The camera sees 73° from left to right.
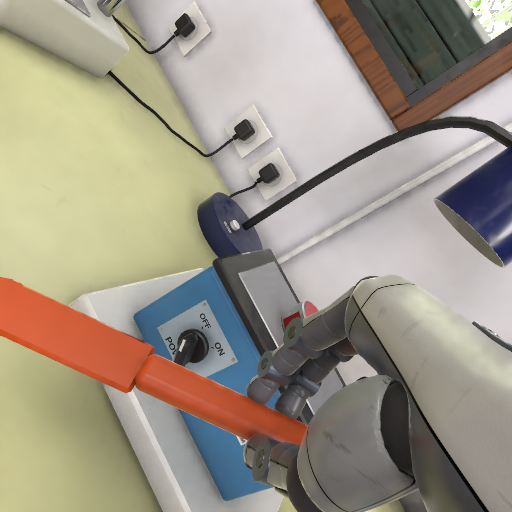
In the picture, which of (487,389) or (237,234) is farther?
(237,234)

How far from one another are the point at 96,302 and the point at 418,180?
0.588 meters

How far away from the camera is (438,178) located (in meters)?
0.644

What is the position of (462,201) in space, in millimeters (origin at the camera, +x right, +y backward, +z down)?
(255, -428, -67)

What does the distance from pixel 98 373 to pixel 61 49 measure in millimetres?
481

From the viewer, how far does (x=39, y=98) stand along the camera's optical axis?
39.9 centimetres

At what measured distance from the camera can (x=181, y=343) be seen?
0.263m

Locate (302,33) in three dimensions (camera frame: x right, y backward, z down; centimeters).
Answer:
(9.5, -70.9, -45.5)

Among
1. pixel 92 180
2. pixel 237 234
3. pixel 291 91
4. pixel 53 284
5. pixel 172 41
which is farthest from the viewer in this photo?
pixel 172 41

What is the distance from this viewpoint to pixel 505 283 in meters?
0.620

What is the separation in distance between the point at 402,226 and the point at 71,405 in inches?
24.20

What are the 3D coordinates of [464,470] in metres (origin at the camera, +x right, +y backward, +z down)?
(0.038, -0.064, 0.040)

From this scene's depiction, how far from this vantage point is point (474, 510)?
60 millimetres

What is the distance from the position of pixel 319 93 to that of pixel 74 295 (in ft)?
2.018

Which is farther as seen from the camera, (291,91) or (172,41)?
(172,41)

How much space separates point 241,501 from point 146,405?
0.130m

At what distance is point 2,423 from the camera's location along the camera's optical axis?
8.47 inches

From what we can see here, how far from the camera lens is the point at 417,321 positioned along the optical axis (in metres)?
0.099

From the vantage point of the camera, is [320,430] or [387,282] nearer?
[320,430]

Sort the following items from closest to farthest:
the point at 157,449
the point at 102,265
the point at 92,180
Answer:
the point at 157,449 < the point at 102,265 < the point at 92,180

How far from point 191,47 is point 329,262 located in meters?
0.576

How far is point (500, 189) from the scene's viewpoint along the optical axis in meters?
0.408

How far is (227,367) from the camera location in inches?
11.04
